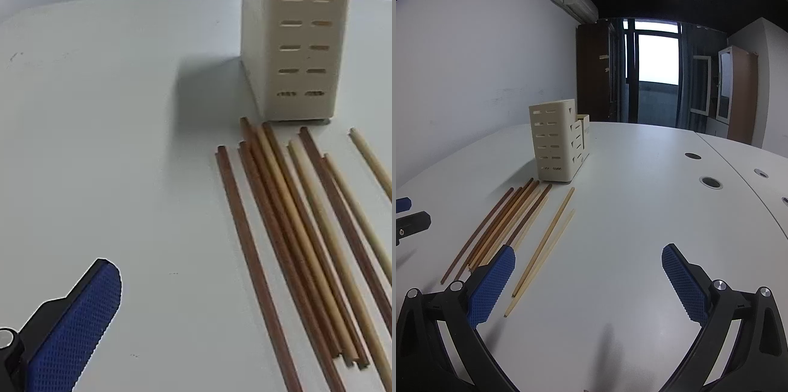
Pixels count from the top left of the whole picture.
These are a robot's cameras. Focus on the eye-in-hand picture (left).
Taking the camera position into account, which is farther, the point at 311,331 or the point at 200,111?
the point at 200,111

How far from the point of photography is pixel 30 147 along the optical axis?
0.336 metres

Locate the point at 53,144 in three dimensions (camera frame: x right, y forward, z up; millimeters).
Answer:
(-139, 337, 46)

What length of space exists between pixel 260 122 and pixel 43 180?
20.7 centimetres

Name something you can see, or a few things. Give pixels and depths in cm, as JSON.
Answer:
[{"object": "white table", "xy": [24, 156], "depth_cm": 32.6}, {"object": "cream slotted utensil holder", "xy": [296, 35], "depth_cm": 27.5}]

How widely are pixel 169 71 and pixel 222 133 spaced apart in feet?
0.538

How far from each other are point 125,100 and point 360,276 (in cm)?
30.4

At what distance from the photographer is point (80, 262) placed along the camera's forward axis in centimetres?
23.3

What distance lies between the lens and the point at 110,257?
0.236 metres

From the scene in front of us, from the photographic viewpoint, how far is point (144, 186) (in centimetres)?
28.7

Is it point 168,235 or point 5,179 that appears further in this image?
point 5,179

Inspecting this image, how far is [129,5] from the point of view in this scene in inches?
30.43

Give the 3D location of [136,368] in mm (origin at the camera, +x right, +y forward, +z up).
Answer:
(-34, 179, -90)

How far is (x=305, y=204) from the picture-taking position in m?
0.262

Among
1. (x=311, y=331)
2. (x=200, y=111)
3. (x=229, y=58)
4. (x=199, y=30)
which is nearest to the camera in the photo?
(x=311, y=331)

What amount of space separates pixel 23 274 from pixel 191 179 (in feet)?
0.479

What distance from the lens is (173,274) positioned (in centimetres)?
22.4

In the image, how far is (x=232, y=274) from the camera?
0.222 meters
